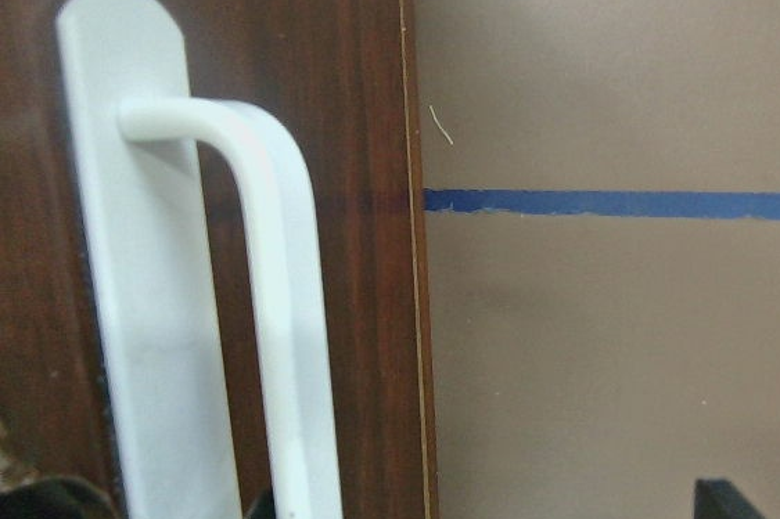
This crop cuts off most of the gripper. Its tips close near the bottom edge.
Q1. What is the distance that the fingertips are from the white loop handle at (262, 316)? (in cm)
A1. 7.9

